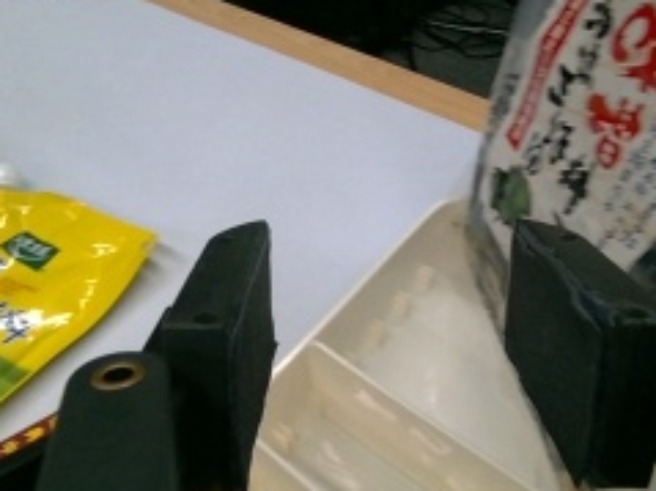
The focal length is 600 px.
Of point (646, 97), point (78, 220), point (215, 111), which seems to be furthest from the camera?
point (215, 111)

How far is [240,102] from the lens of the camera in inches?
19.14

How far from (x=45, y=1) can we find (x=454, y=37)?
61.24 inches

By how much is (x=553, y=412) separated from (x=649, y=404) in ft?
0.05

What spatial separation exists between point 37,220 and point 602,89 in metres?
0.33

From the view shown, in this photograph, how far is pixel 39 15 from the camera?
0.58m

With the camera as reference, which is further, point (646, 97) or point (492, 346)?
point (492, 346)

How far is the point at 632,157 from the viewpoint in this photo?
182 mm

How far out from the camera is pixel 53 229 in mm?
374

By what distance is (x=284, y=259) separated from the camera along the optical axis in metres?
0.37

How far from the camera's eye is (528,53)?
0.24m

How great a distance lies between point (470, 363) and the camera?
1.040 feet

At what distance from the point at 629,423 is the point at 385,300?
0.24 meters

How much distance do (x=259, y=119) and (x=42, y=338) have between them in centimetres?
23.4

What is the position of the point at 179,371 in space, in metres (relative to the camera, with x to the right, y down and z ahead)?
(-0.017, 0.015, 0.071)

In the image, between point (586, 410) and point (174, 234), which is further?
point (174, 234)

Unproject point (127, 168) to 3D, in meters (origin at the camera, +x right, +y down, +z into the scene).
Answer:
(-0.143, -0.055, 0.428)

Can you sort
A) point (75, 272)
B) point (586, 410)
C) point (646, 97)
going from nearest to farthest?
point (586, 410) → point (646, 97) → point (75, 272)

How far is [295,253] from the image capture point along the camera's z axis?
0.38 meters

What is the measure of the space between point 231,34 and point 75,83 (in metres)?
0.17

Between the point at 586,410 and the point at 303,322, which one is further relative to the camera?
the point at 303,322

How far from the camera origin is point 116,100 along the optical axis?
48.6cm

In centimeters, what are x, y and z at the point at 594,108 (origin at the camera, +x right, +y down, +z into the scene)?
(9.0, -4.6, 19.8)
